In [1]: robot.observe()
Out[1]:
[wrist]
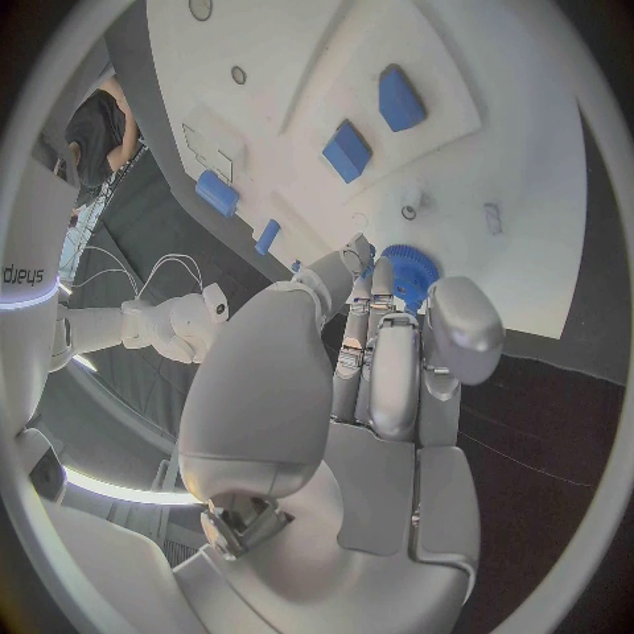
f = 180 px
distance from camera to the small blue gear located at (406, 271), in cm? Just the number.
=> 14.2
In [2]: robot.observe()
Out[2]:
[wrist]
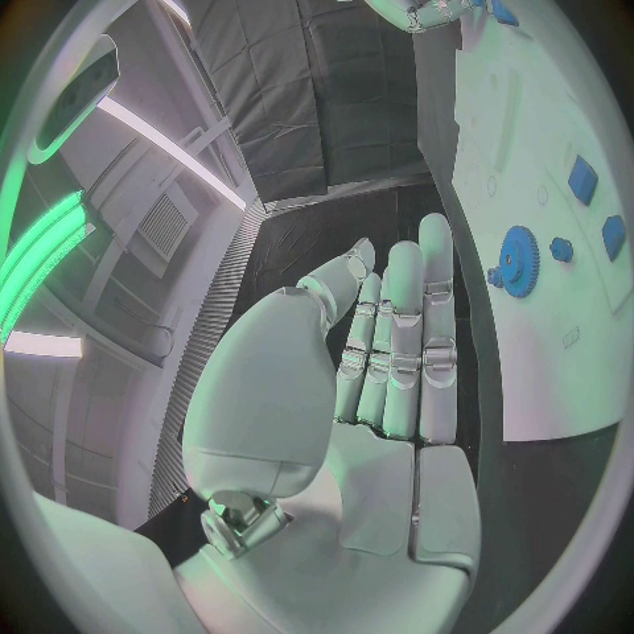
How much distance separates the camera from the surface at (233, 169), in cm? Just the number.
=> 217.9
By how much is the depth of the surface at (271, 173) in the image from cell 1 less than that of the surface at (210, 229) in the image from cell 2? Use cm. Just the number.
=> 156.5
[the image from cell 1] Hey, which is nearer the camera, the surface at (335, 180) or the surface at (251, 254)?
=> surface at (335, 180)
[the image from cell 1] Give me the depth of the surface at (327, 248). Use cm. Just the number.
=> 21.3
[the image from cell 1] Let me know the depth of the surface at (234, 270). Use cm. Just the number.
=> 102.4
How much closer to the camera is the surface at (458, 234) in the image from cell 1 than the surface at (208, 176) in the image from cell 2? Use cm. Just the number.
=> 110.2
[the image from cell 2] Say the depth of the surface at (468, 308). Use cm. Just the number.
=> 62.4
